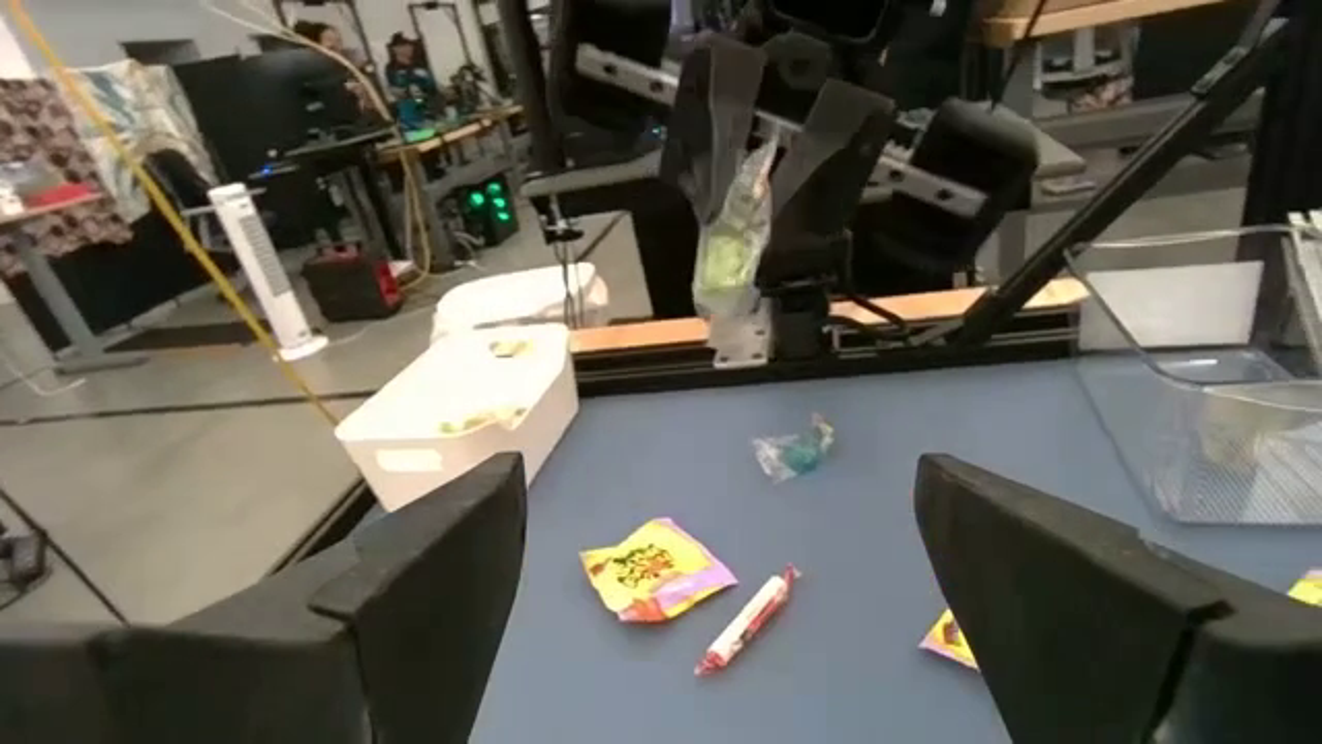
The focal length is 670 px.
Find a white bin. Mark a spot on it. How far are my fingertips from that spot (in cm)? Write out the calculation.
Where the fingertips would meet: at (728, 495), depth ≈ 11.0 cm
White bin: at (480, 401), depth ≈ 65.3 cm
Ahead = object depth − fingertip depth = 65.3 − 11.0 = 54.3 cm
Right of the fingertips ≈ -19.1 cm
Down from the fingertips ≈ 0.4 cm
Total distance = √(ahead² + right² + down²) = √(54.3² + (-19.1)² + 0.4²) = 57.6 cm
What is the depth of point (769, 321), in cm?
66.1
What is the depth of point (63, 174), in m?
4.23
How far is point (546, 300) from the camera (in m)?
1.61
